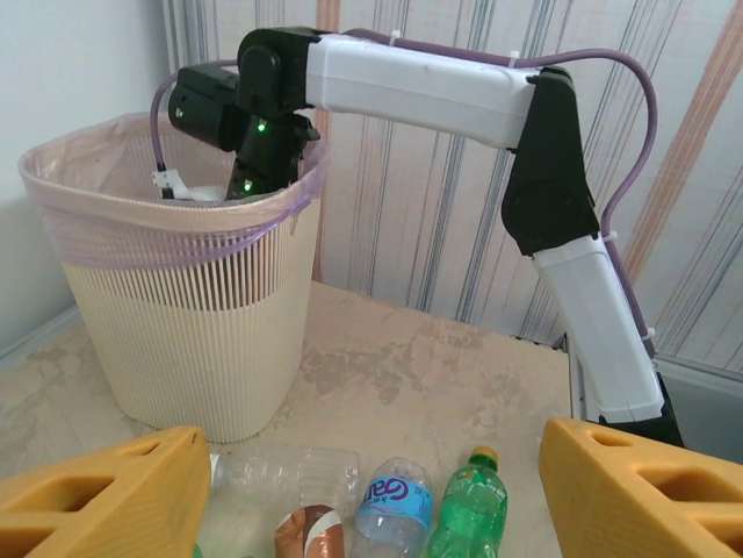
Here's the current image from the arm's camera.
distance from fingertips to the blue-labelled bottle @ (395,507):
37 cm
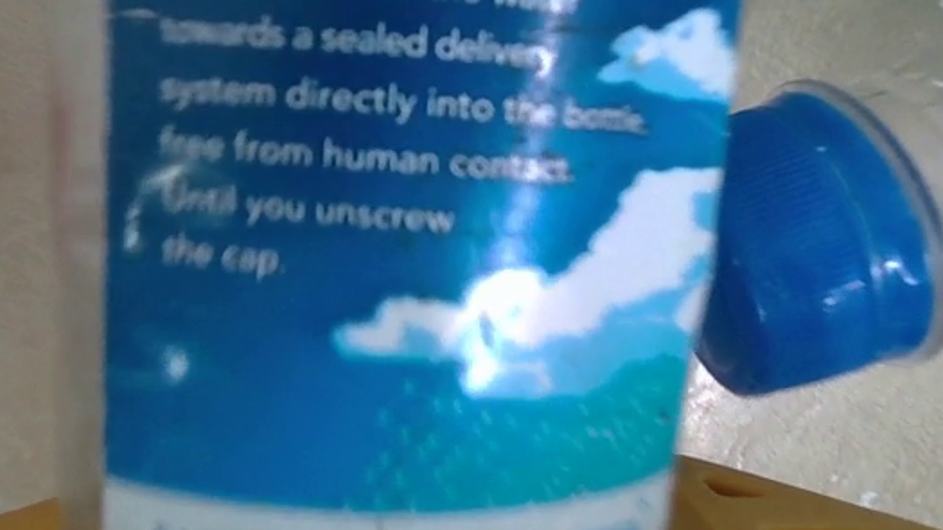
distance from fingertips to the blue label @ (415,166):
7 cm
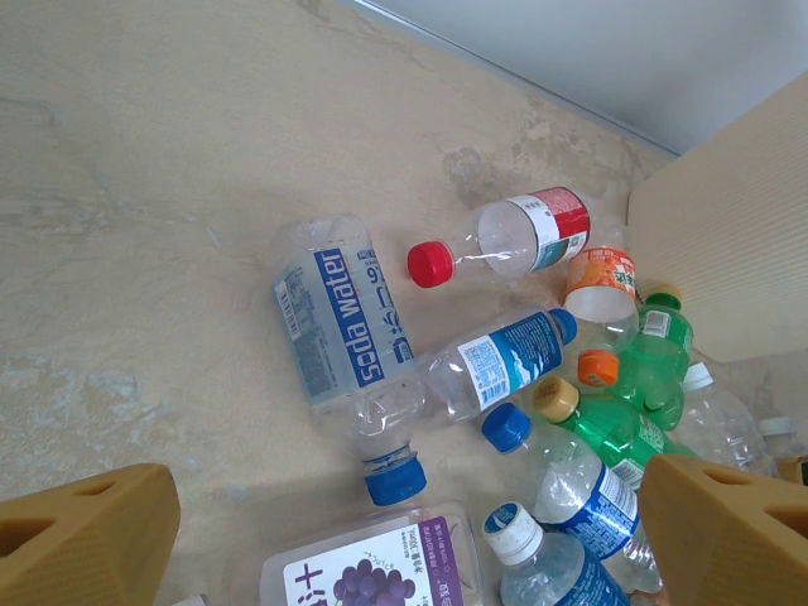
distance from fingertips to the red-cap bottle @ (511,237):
29 cm
